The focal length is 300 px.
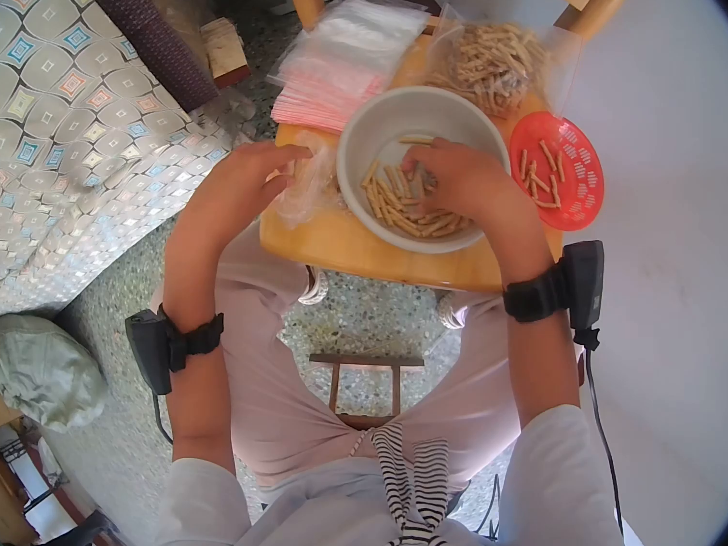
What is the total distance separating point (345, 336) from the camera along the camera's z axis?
82.3cm

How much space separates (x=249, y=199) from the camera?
0.241m

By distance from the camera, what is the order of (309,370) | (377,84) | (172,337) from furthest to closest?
(309,370) > (377,84) > (172,337)

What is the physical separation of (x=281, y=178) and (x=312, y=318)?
572 millimetres

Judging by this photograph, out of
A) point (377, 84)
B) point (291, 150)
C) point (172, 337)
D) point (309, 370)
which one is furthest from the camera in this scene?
point (309, 370)

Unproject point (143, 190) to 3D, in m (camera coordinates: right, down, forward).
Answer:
(-0.500, -0.188, 0.519)

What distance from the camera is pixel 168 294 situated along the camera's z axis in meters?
0.220

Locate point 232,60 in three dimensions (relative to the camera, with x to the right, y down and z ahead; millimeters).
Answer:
(-196, -323, 329)

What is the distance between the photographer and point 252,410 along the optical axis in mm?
331

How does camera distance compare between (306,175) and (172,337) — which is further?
(306,175)

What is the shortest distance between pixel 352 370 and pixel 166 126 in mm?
742

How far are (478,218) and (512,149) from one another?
0.512 feet

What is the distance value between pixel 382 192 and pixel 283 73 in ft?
0.743

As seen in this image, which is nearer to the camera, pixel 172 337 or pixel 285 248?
pixel 172 337

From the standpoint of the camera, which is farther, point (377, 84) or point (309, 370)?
point (309, 370)

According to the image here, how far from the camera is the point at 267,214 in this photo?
36.9cm

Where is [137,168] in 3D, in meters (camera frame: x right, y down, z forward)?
(-0.443, -0.207, 0.431)

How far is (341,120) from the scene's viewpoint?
0.336m

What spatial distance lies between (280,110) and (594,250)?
0.383 m

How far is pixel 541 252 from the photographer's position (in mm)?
220

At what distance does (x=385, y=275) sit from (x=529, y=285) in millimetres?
190

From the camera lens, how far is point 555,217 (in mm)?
331

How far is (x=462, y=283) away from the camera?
0.377 metres
